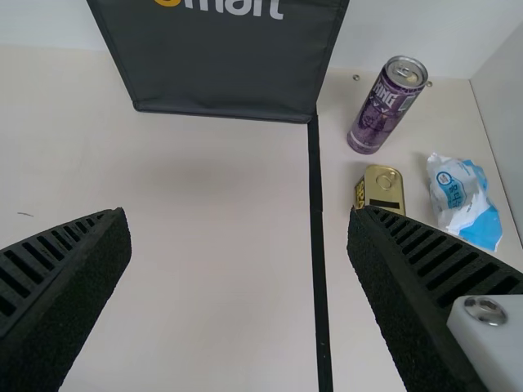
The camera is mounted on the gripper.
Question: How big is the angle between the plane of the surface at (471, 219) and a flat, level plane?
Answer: 54 deg

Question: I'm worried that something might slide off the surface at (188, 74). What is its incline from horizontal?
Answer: 90 deg

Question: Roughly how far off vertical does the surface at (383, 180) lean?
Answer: 87 deg

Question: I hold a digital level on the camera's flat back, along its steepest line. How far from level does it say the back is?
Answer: 25 deg

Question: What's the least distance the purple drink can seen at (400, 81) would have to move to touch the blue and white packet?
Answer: 7.1 centimeters

